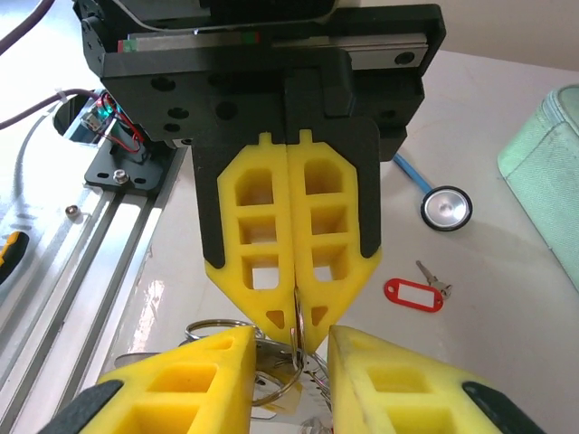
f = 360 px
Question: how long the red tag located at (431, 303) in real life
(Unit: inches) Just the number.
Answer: 1.9

